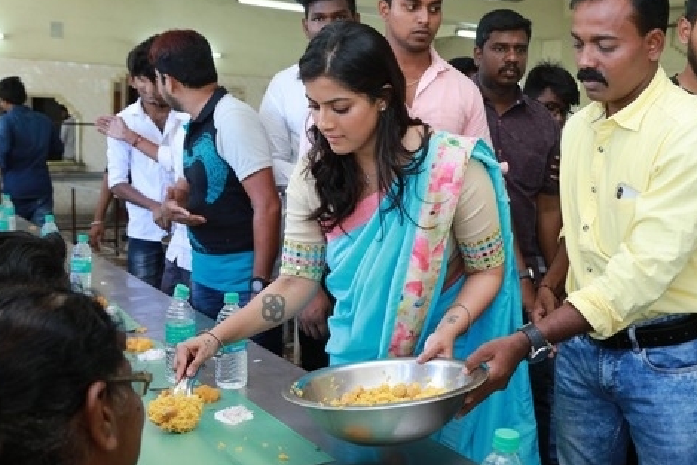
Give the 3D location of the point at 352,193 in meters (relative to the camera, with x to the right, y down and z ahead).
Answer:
(0.01, -0.09, 1.90)

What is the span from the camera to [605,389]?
1.74 m

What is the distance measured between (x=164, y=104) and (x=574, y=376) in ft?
9.46

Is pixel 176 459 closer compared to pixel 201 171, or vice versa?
pixel 176 459

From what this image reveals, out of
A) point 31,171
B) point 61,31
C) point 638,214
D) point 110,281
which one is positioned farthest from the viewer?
point 61,31

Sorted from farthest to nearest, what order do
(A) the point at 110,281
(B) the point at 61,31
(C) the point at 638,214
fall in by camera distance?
(B) the point at 61,31
(A) the point at 110,281
(C) the point at 638,214

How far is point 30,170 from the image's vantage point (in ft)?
21.6

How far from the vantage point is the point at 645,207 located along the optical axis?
156cm

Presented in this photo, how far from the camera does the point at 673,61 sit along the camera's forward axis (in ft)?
38.2

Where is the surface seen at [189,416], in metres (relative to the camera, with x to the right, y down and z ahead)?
(-0.36, 0.42, 1.81)

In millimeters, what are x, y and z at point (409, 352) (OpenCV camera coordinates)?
(150, 294, 1887)

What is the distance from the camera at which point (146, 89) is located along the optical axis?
4066 mm

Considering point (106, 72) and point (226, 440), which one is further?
point (106, 72)

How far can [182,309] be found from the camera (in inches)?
109

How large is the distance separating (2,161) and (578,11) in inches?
227

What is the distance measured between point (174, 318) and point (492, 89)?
1.49 metres

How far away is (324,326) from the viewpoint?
8.09 feet

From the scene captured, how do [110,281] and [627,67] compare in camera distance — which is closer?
[627,67]

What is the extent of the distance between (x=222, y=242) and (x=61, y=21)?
8811mm

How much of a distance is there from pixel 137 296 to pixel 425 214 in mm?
1859

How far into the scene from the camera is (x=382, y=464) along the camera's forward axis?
63.0 inches

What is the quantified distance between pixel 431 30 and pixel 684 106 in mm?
1083

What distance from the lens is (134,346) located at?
253cm
